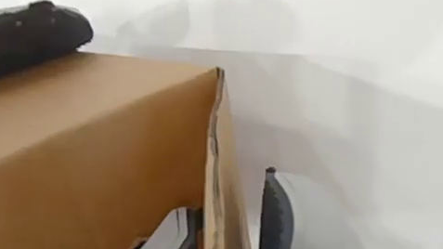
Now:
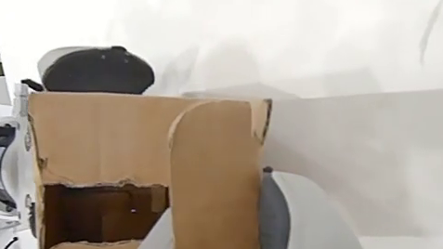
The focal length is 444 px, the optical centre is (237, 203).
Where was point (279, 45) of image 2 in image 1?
[301, 5]
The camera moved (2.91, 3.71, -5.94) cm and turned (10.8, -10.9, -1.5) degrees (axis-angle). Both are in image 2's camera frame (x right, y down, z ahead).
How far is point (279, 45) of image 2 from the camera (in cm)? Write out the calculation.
In image 1: (301, 5)
Lens distortion: small
Corrected for the turn = (301, 5) rotated by (-10.8, 10.9, 1.5) degrees = (388, 95)
Shift in x = 388 - 279 = 109 px
Pixels from centre = 388 - 237 = 151 px
Depth = (focal length · move right - pixels from centre · move ahead) / shift = (444 · 2.91 - 151 · (-5.94)) / 109 = (1292.04 - (-896.94)) / 109 = 2188.98 / 109 = 20.1 cm
